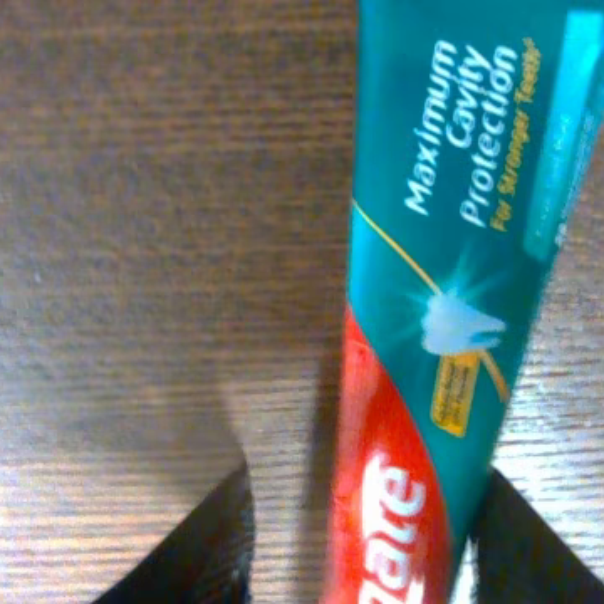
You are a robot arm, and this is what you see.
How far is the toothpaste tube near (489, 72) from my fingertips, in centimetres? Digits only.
7.1
